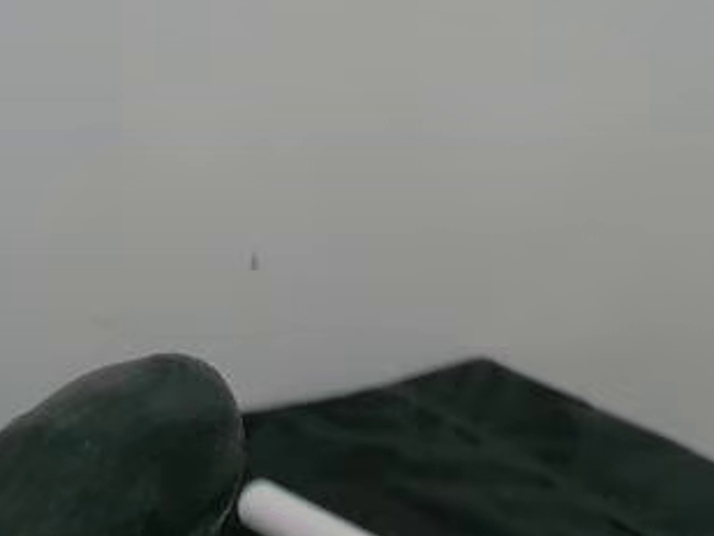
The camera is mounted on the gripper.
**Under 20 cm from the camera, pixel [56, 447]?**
Yes

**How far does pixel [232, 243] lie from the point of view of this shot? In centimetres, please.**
59.8 cm

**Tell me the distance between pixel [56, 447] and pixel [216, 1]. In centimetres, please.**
50.7 cm

